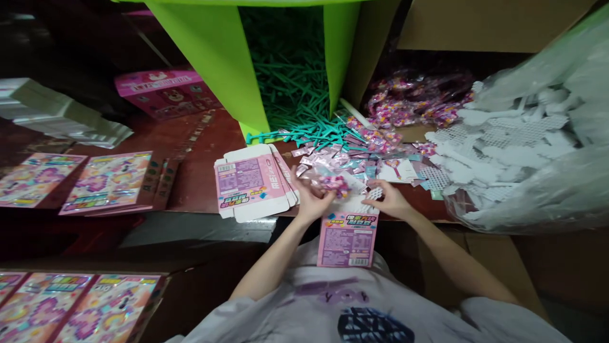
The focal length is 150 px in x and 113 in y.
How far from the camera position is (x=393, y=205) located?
30.0cm

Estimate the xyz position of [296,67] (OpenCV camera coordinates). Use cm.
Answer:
(-2.2, -44.7, 49.7)

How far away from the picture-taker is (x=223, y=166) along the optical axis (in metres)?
0.481

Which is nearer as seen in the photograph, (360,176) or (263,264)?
(263,264)

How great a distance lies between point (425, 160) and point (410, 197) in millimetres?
176

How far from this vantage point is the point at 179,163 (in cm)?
51.4

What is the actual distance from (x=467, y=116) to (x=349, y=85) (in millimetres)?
398

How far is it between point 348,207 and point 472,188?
0.373 meters

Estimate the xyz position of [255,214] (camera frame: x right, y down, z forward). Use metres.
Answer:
(-0.120, 0.143, 0.401)

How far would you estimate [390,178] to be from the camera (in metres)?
0.406

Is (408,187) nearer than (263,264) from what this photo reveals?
No

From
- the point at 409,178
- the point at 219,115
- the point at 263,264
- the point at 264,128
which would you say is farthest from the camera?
the point at 219,115

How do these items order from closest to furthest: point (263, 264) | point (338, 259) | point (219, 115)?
point (263, 264), point (338, 259), point (219, 115)

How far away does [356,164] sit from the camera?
16.90 inches

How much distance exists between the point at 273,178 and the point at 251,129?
0.824 feet

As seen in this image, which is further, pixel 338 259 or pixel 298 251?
pixel 298 251

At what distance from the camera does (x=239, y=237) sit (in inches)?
40.65

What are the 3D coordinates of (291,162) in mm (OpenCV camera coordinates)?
(-38, -39, 488)

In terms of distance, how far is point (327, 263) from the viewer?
358 mm

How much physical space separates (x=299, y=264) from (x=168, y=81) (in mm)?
788

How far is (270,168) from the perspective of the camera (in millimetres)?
460

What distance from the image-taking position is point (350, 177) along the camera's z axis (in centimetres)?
42.2

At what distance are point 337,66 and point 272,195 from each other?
0.490 meters
